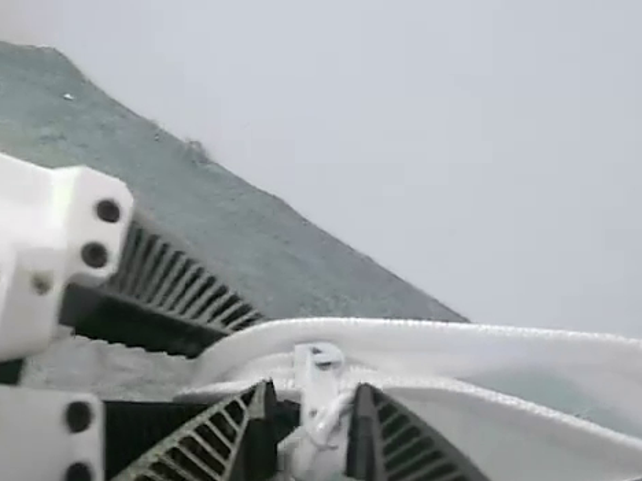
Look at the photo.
Point 329,113 appears at a camera distance of 21.6 inches.
Depth-wise, of point 87,103 and point 239,215, the nearer is point 239,215.
Relative to the camera, point 188,147 sits at a depth of 24.4 inches.
Looking through the camera, point 397,285 is about 19.8 inches away.
From the lens, point 546,281 is about 18.6 inches away.
The distance from the camera to point 436,41 is 19.0 inches.
